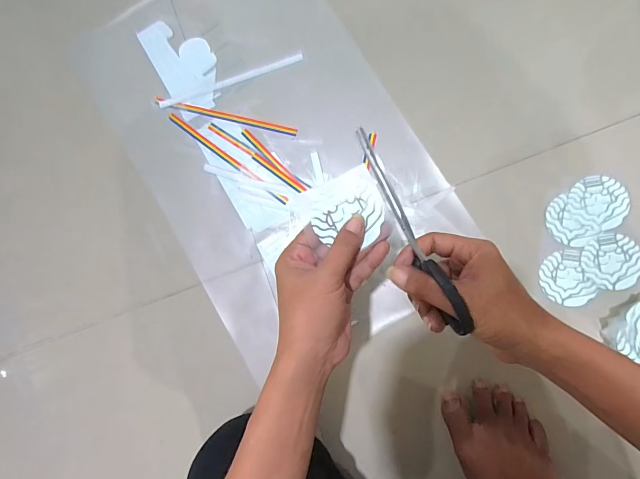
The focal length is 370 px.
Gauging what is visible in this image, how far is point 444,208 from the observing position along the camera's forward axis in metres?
0.480

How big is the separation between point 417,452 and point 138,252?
0.475m

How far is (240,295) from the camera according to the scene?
0.509 m

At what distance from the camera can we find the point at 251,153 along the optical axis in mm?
527

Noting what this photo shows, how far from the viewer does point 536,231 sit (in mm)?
468

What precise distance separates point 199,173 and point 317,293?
0.312 m

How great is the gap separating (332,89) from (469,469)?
503mm

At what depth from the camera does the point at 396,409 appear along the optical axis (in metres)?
0.476

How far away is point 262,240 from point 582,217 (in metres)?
0.410

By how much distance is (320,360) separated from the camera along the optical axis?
0.318 metres

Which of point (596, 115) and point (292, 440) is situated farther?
point (596, 115)

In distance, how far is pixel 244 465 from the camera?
0.300 meters

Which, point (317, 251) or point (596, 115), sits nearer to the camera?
point (317, 251)

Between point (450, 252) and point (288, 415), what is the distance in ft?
0.669

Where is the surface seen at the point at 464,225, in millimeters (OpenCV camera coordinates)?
(185, -18, 477)

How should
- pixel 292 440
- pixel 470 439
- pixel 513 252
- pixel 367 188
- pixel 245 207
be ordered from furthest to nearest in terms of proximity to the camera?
pixel 245 207 > pixel 513 252 > pixel 470 439 > pixel 367 188 > pixel 292 440

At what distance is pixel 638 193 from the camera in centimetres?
45.3

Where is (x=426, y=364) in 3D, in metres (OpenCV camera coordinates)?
(0.136, 0.159, 0.474)

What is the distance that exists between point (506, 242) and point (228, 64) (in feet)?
1.503

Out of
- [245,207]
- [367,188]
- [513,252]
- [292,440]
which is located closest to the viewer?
[292,440]

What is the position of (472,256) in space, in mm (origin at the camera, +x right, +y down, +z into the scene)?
(137, 15, 336)

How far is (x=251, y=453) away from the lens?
0.985ft

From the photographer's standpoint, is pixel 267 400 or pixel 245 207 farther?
pixel 245 207
